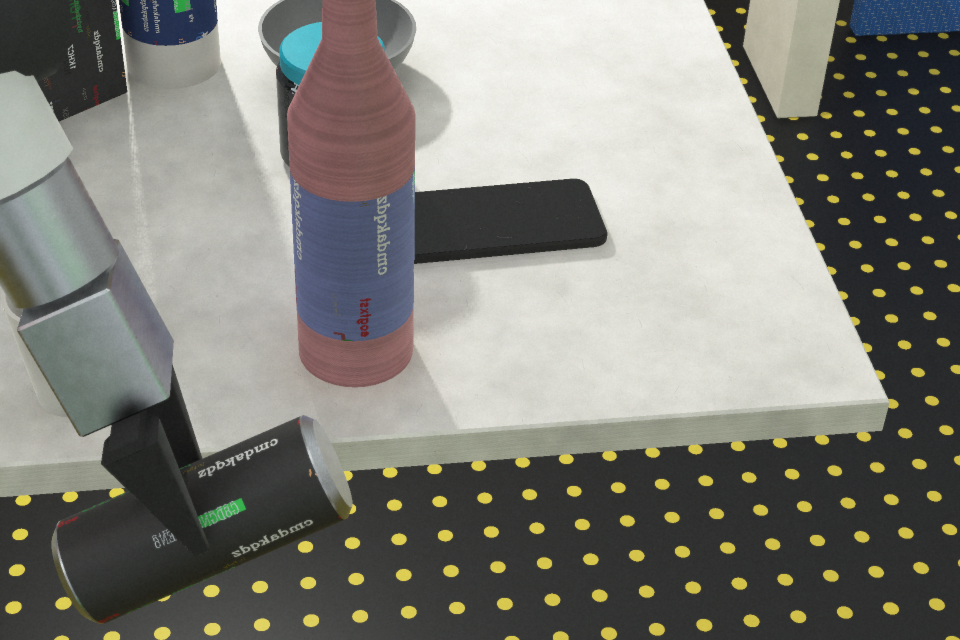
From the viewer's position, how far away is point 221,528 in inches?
30.32

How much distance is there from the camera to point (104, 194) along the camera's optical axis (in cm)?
123.9

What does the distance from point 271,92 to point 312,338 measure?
1.110 ft

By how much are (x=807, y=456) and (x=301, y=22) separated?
1.070 m

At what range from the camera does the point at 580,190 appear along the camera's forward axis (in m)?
1.248

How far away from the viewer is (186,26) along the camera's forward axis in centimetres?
131.6

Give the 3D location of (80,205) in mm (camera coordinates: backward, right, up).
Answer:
(-718, -170, 49)

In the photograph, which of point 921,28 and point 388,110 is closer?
point 388,110

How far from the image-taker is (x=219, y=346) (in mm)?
1117

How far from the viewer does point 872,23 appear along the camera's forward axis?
2.972 metres

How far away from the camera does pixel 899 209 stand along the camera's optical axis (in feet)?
8.542

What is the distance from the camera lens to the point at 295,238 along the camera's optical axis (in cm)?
104.1

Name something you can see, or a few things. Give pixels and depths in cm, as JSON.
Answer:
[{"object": "phone", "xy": [506, 220], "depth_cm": 121.8}]

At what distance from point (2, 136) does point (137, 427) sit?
135 mm

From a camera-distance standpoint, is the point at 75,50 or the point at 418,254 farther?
the point at 75,50

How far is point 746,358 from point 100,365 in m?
0.527

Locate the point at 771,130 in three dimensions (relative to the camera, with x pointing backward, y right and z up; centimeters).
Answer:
(-275.6, 47.7, 31.0)

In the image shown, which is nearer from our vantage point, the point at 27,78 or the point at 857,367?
the point at 27,78
